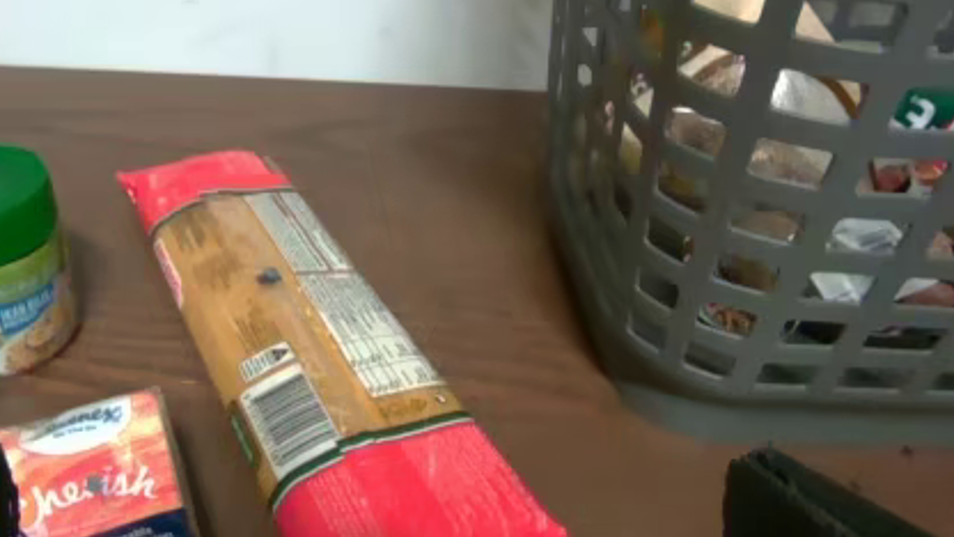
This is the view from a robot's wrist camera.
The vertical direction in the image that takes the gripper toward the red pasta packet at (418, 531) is down.
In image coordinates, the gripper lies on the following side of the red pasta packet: left.
